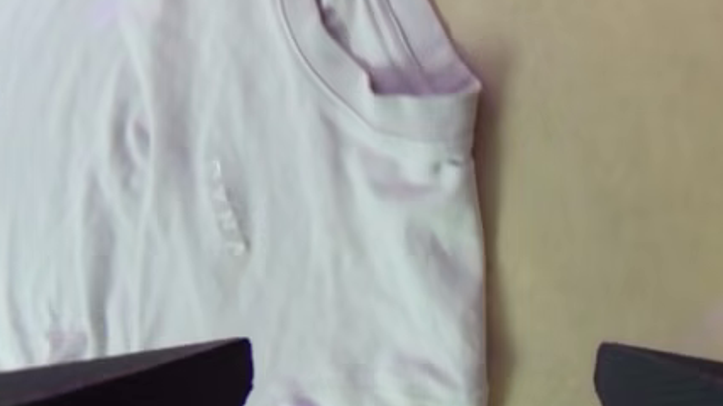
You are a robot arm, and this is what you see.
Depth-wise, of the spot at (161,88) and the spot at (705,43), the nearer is the spot at (705,43).
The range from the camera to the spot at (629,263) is 24 centimetres.
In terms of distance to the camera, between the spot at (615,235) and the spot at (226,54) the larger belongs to the spot at (226,54).
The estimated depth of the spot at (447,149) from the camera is 27 centimetres.
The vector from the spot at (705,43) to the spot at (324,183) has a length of 20 centimetres.
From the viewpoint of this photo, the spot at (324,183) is 30 centimetres away.
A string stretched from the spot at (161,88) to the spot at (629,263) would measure 29 centimetres.
